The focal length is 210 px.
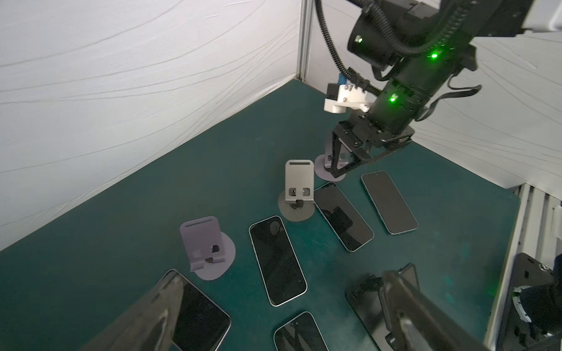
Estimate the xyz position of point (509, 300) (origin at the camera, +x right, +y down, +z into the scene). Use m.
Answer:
(0.401, 0.205, 0.366)

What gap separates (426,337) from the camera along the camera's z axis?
0.241 feet

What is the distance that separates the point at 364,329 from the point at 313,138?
16.57 inches

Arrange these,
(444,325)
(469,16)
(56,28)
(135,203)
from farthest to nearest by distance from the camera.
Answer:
(135,203), (56,28), (469,16), (444,325)

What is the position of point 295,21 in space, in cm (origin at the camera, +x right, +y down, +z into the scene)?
(4.8, -47.7, 66.6)

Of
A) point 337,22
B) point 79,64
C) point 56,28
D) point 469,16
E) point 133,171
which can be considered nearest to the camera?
point 469,16

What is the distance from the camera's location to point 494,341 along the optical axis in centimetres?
33.7

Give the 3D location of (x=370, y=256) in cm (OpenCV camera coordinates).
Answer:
(17.6, 14.9, 41.1)

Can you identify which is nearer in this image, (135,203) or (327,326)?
(327,326)

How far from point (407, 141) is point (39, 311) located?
0.637 m

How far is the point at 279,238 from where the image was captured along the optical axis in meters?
0.428

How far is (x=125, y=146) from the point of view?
1.577ft

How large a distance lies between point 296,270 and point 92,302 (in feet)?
1.163

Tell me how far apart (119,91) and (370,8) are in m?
0.469

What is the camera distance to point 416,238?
1.417 feet

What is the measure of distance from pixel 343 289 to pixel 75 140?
0.577 metres

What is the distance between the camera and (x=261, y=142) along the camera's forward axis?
1.916 feet

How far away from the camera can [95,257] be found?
40.5 centimetres

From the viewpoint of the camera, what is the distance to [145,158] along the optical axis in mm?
532

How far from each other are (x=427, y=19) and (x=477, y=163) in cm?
53.9

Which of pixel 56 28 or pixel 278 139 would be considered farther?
pixel 278 139

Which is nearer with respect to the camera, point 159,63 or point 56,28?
point 56,28

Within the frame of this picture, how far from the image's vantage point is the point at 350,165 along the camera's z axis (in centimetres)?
31.9
